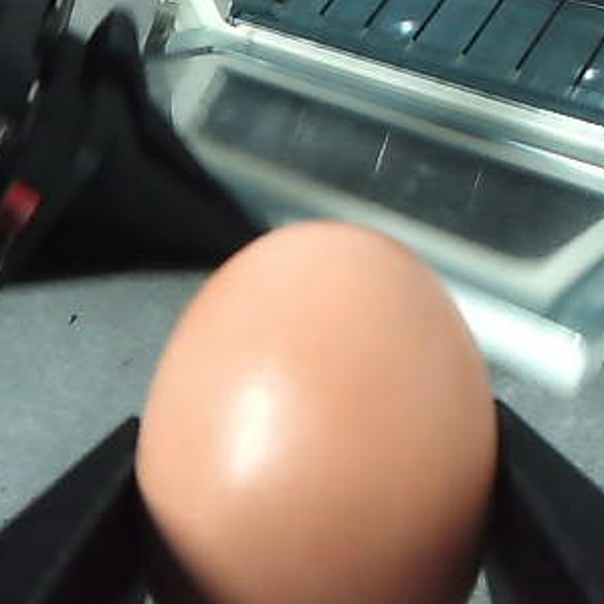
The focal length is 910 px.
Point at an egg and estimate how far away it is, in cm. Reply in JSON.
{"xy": [320, 435], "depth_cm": 8.9}
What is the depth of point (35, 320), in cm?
46.3
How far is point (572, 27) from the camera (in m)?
0.449
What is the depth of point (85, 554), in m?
0.088
